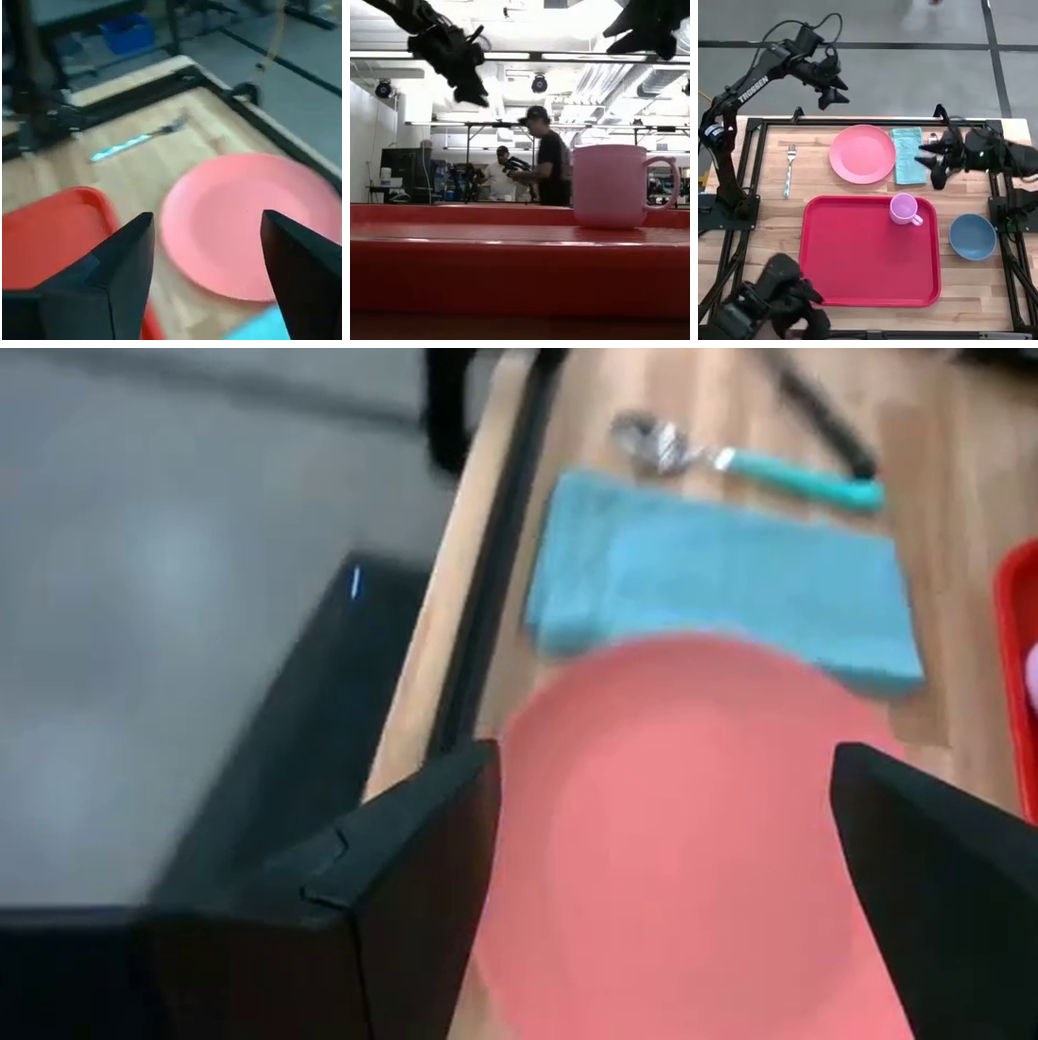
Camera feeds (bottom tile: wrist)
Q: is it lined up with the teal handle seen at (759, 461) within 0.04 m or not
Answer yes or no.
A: no
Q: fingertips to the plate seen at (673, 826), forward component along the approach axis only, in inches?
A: about 8.6 in
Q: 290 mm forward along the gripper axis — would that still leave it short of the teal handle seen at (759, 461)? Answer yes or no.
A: yes
